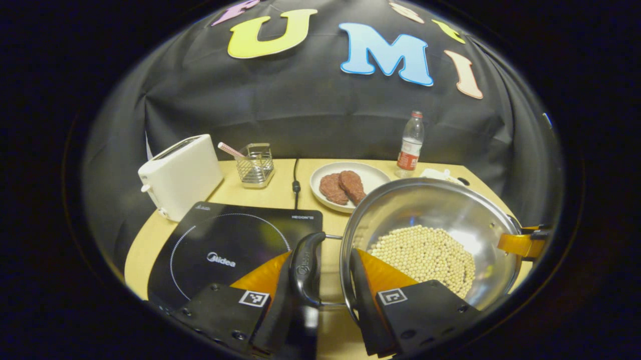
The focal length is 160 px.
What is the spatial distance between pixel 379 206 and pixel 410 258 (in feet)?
0.326

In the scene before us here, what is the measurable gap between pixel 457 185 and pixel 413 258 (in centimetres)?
14.9

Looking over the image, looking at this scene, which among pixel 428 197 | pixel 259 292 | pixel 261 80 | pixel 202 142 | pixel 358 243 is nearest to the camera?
pixel 259 292

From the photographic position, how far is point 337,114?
1.531ft

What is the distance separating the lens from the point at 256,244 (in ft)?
0.649

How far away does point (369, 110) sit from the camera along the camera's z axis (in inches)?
17.91

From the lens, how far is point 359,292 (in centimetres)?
7.1

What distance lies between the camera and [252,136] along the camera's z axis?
50.0 centimetres

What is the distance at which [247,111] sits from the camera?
44.1 centimetres

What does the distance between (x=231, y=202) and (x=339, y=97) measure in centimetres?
46.3

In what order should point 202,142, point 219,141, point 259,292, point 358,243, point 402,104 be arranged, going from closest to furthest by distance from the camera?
point 259,292, point 358,243, point 202,142, point 402,104, point 219,141

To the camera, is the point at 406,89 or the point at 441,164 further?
the point at 441,164

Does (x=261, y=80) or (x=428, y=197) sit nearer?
(x=428, y=197)

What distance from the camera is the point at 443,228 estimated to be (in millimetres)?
203

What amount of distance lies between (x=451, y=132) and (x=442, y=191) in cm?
50.2

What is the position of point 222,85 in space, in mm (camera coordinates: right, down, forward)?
(-338, -375, 370)

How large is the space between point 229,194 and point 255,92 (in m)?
0.366

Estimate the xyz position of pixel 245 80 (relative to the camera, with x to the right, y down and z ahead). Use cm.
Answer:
(-24.4, -37.5, 37.4)

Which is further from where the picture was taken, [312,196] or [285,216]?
[312,196]

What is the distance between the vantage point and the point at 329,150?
54.5 centimetres

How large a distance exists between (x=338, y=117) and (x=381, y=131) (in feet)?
0.527

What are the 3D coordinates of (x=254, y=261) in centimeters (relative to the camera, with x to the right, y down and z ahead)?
(-8.8, 11.8, 17.3)

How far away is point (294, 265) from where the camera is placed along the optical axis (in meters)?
0.106
